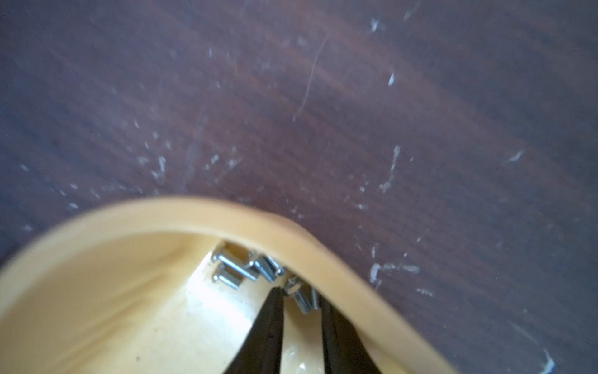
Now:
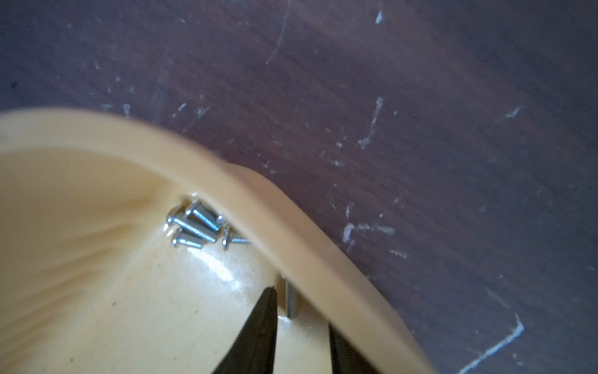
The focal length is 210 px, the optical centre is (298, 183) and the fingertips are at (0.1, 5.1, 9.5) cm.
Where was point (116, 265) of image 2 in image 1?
[145, 316]
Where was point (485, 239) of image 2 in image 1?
[506, 274]
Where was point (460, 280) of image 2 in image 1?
[486, 317]
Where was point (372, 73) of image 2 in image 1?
[388, 125]
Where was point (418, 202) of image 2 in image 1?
[439, 240]
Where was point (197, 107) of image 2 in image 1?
[229, 159]
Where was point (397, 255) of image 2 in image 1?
[423, 293]
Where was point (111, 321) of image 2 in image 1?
out of view
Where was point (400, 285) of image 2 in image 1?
[429, 324]
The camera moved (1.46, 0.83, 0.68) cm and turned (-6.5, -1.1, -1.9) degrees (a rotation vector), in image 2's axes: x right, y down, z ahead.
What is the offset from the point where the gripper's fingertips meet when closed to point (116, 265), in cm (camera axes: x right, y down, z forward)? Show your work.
In image 1: (145, 316)
Lens distortion: small
With the camera's turn undone = (145, 316) rotated by (6.5, 1.1, 1.9) degrees = (156, 279)
Shift in x = 156 - 116 = 40 px
Pixels from centre = 156 - 298 = -142 px
Depth = (focal length * move right - pixels from centre * move ahead) / shift = (210 * 1.46 - (-142) * 0.68) / 40 = (306.6 - (-96.56)) / 40 = 403.16 / 40 = 10.1 cm
Right of the camera ~ -8.8 cm
Down from the camera ~ 3.7 cm
Offset = (right, down, depth) - fingertips = (-8.8, 3.7, 10.1) - (0.1, 5.1, 9.5) = (-8.9, -1.4, 0.6) cm
Is that point where the fingertips would close? no
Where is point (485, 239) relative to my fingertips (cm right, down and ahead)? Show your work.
In image 1: (506, 274)
Lens distortion: small
With the camera's turn undone = (506, 274) rotated by (6.5, 1.1, 1.9) degrees = (502, 255)
Shift in x = 502 - 485 = 17 px
Pixels from centre = 502 - 298 = 204 px
Depth = (focal length * move right - pixels from centre * move ahead) / shift = (210 * 1.46 - 204 * 0.68) / 17 = (306.6 - 138.72) / 17 = 167.88 / 17 = 9.9 cm
Right of the camera = (x - centre x) * depth / focal length = (485 - 298) * 9.9 / 210 = 8.8 cm
Down from the camera = (y - centre y) * depth / focal length = (239 - 183) * 9.9 / 210 = 2.6 cm
Offset = (right, down, depth) - fingertips = (8.8, 2.6, 9.9) - (0.1, 5.1, 9.5) = (8.7, -2.5, 0.4) cm
Is that point where the fingertips would close? no
